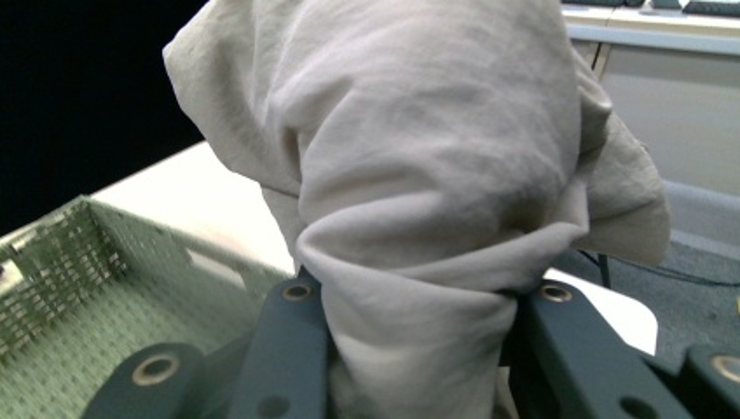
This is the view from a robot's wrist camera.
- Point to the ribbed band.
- This photo doesn't show any ribbed band.
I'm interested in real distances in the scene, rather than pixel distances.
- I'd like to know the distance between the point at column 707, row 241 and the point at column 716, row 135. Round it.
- Looks like 17 in.
